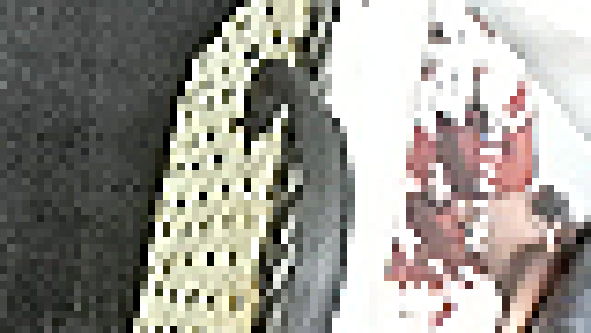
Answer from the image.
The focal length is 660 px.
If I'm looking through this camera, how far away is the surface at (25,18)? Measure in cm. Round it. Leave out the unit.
36
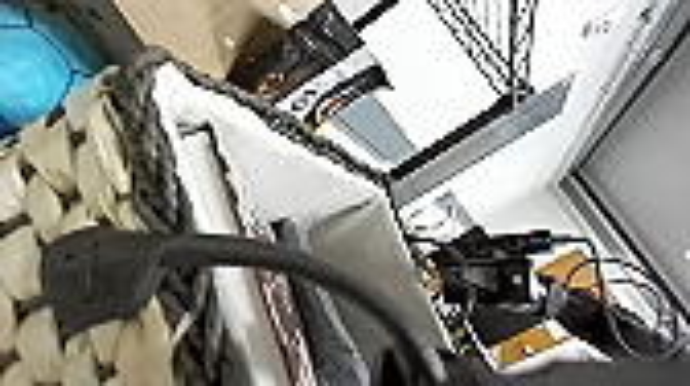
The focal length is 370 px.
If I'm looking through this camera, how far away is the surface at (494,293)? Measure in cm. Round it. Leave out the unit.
42
